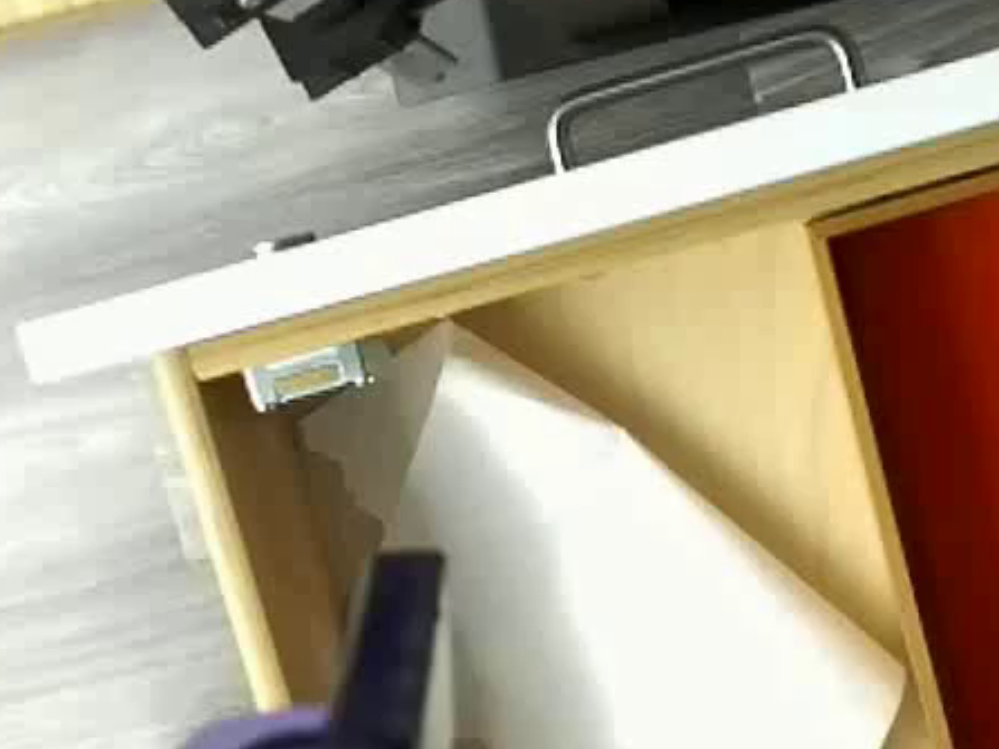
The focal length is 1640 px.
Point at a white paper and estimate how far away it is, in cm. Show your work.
Position in the image: (624, 631)
Endpoints: (482, 740), (692, 487)
Size in the image = √((692 - 482)² + (740 - 487)²) = 329 px
True size ≈ 12.9 cm
Depth = focal length · true size / size in the image = 1640 · 12.9 / 329 = 64.3 cm
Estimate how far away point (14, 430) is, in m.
1.437
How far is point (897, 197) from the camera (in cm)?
52.4
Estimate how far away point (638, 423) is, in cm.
60.2
